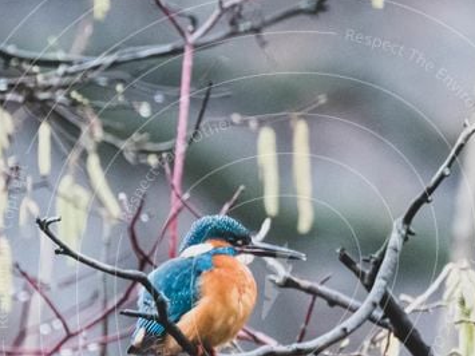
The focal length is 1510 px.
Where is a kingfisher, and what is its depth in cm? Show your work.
Position in the image: (204, 288)
Opposite edges: (142, 355), (252, 234)
Span in pixels = sqrt((252 - 142)^2 + (355 - 234)^2) = 164 px
Real span ≈ 9.3 cm
Distance = focal length * real span / span in pixels = 1510 * 9.3 / 164 = 85.6 cm
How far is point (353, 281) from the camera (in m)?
0.889
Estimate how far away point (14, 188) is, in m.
0.899
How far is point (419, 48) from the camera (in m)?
0.922
